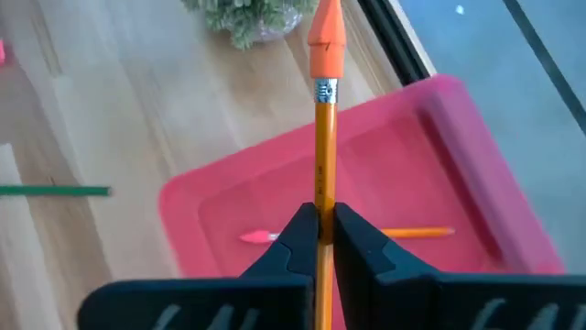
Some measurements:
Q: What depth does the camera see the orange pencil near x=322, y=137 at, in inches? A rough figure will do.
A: approx. 4 inches
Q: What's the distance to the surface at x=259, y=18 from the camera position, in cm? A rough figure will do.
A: approx. 24 centimetres
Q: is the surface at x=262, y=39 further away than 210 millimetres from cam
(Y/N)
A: Y
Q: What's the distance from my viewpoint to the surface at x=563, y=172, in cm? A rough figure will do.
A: approx. 129 centimetres
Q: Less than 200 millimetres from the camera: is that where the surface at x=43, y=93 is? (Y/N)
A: N
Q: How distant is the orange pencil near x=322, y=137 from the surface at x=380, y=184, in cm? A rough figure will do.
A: approx. 20 centimetres
